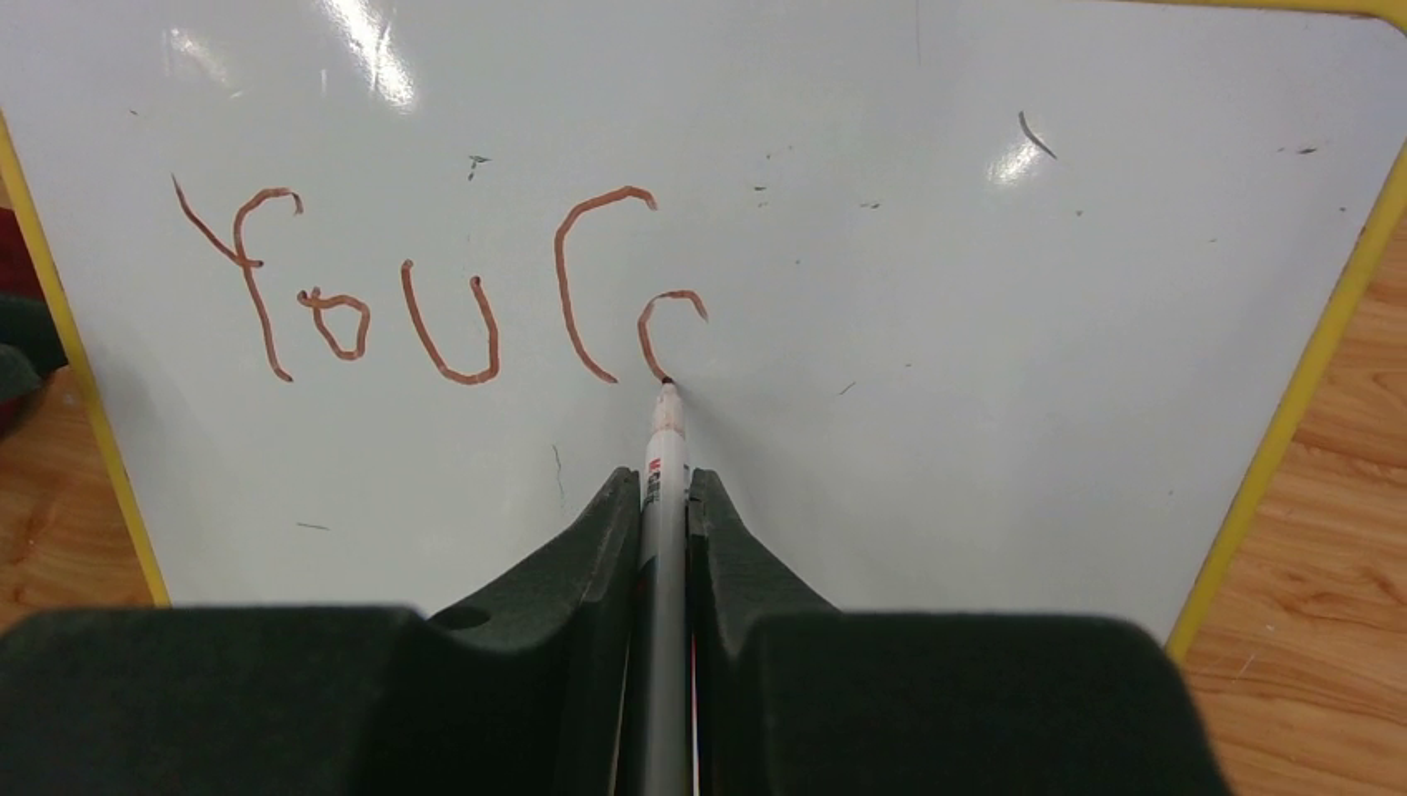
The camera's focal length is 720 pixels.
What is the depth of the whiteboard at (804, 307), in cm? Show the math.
Real span ≈ 34.0 cm
Endpoints: (63, 283), (1315, 325)
Apparent span = √((1315 - 63)² + (325 - 283)²) = 1253 px
Depth = focal length × real span / apparent span = 720 × 34.0 / 1253 = 19.5 cm
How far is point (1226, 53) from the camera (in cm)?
14.7
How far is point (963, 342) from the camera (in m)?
0.179
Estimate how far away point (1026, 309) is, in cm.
17.3
